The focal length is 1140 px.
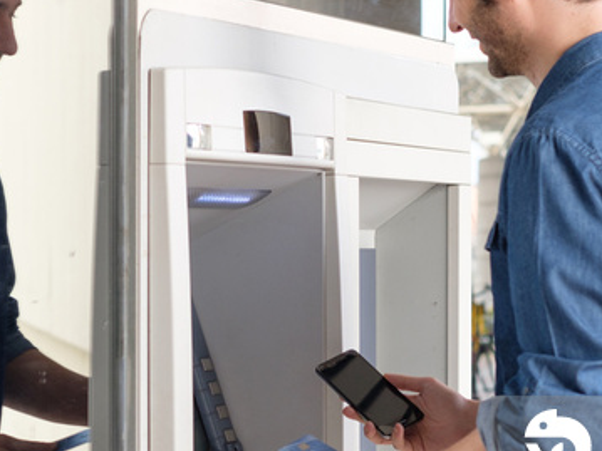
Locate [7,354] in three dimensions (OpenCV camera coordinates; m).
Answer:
(-0.38, 0.17, 1.46)

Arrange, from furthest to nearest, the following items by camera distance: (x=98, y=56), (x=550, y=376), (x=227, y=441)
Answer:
(x=227, y=441)
(x=98, y=56)
(x=550, y=376)

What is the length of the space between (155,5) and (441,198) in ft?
2.70

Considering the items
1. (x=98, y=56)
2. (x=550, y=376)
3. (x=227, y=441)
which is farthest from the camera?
(x=227, y=441)

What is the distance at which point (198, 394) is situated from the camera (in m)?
1.91

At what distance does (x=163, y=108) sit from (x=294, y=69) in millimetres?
330

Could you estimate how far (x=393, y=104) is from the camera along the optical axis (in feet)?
6.66

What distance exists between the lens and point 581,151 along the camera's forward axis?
1.36 meters

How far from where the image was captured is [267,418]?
74.9 inches

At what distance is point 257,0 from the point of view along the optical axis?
179 cm

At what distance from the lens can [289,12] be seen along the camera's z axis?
1851 millimetres

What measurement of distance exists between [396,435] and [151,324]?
0.45 meters

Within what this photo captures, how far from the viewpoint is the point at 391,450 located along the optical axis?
226 cm

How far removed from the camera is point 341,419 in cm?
184

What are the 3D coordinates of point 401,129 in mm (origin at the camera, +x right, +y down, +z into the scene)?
(177, -169, 2036)

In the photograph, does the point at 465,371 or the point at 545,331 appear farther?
the point at 465,371

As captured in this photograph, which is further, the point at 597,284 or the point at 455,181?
the point at 455,181

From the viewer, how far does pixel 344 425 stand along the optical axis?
6.06ft

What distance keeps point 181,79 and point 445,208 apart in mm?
788

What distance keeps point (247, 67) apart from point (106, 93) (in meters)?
0.26

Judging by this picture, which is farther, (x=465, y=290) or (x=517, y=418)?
(x=465, y=290)

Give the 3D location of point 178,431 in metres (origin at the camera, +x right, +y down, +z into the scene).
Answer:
(-0.17, 0.28, 1.58)

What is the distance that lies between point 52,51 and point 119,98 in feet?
0.41
